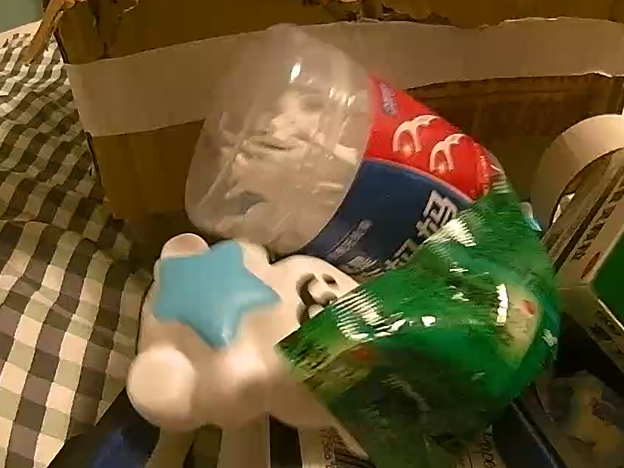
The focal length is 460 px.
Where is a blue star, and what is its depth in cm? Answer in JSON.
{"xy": [209, 290], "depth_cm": 8.8}
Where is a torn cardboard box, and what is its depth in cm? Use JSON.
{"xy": [151, 5], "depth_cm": 10.6}
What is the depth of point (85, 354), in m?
0.148
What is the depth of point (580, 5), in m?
0.134
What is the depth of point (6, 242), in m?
0.153
